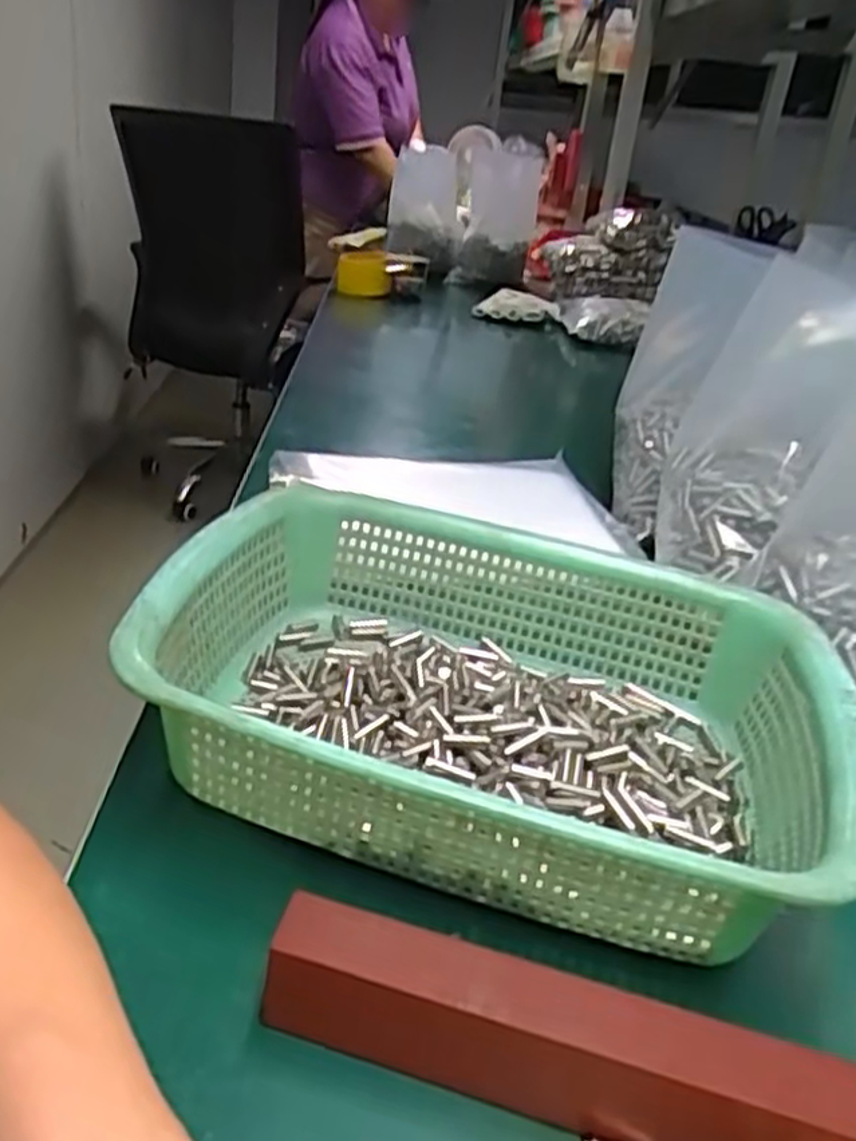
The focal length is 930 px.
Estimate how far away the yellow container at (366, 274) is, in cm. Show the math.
Edge pixels: (334, 278), (391, 278)
Actual size ≈ 8.9 cm
Size in pixels = 391 - 334 = 57 px
Distance = focal length * actual size / size in pixels = 930 * 8.9 / 57 = 145.2 cm
